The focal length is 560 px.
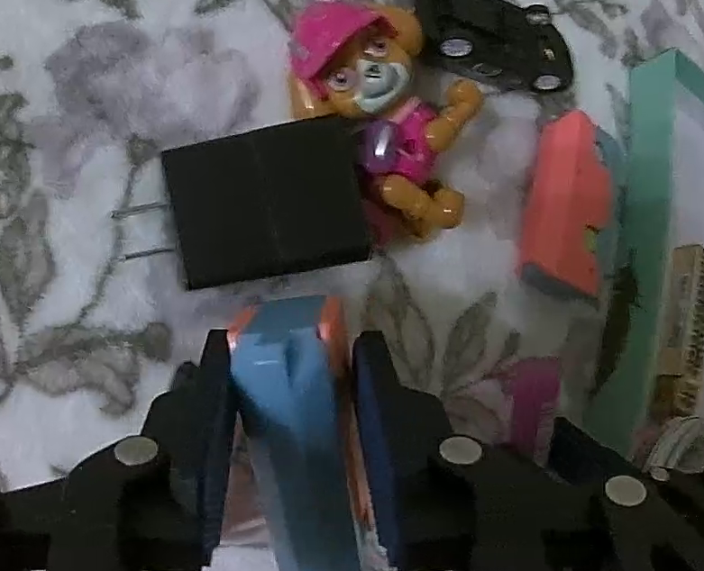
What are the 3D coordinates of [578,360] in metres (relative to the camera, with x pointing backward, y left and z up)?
(-0.214, -0.093, -0.033)

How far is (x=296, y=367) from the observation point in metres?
0.107

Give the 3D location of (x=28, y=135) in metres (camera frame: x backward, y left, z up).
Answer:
(-0.139, 0.095, 0.042)

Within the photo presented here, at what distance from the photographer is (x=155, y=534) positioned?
6.9 cm

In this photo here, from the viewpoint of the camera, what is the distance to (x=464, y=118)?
0.168 meters

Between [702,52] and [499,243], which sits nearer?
[499,243]

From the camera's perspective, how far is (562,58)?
195mm

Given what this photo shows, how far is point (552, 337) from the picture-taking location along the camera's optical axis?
20.9cm

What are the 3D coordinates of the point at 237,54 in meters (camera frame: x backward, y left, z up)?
(-0.166, 0.036, 0.075)

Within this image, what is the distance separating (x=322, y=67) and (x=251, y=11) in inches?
1.67

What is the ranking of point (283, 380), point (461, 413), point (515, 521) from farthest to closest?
point (461, 413), point (283, 380), point (515, 521)

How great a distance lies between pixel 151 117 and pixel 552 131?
14.7 cm

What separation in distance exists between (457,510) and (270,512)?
1.96 inches

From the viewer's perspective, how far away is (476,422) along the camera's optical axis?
7.57 inches

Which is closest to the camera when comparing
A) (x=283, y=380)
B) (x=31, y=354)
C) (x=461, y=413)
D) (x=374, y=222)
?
(x=283, y=380)

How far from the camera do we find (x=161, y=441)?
0.084m

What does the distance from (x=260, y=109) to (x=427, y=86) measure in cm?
6.5

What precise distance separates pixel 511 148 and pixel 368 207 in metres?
0.078

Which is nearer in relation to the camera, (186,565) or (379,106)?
(186,565)

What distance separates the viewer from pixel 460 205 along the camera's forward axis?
0.552ft

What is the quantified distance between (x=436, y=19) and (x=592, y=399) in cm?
16.1

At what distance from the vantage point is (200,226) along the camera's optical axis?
13.4 cm

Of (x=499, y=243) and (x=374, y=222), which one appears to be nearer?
(x=374, y=222)
